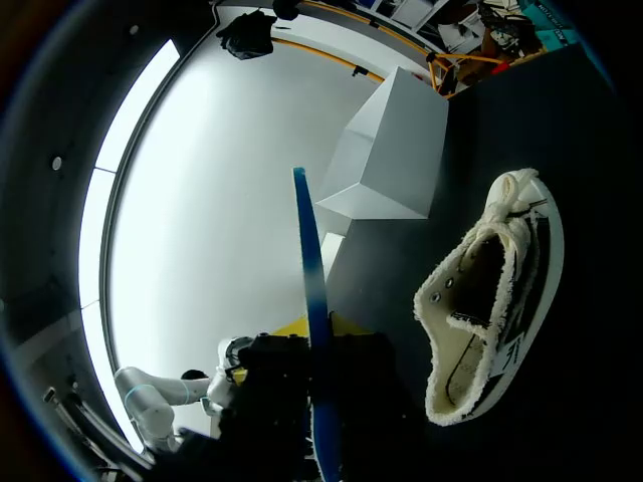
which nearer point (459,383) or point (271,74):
point (459,383)
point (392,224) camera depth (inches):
17.8
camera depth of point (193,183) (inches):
54.3
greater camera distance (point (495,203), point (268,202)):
point (268,202)
